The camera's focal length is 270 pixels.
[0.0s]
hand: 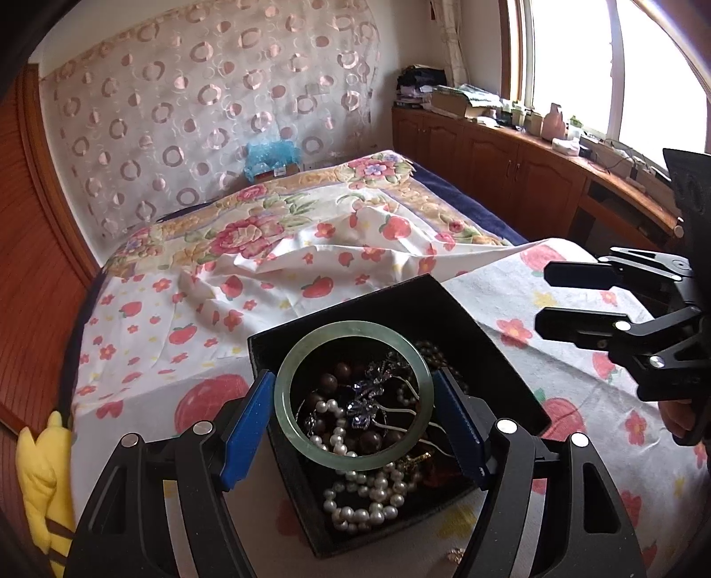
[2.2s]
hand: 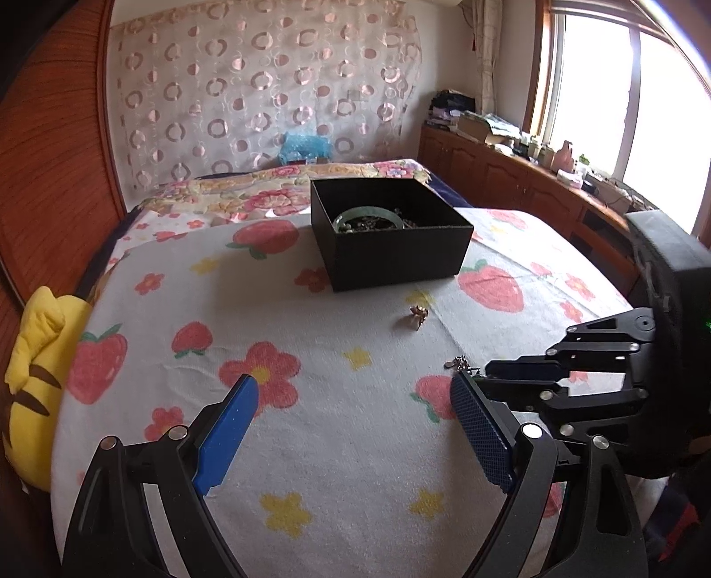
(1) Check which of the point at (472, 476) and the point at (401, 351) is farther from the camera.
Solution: the point at (401, 351)
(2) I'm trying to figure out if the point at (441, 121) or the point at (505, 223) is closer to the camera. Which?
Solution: the point at (505, 223)
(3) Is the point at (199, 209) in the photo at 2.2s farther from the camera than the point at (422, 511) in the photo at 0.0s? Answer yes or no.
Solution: yes
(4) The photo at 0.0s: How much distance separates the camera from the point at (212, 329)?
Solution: approx. 561 mm
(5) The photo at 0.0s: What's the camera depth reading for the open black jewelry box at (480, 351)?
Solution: approx. 149 mm
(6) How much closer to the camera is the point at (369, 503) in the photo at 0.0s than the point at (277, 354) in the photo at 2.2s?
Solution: 54 mm
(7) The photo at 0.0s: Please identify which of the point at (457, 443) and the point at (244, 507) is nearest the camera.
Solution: the point at (457, 443)
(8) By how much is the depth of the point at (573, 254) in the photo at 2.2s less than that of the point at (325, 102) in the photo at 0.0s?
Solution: 1154 mm
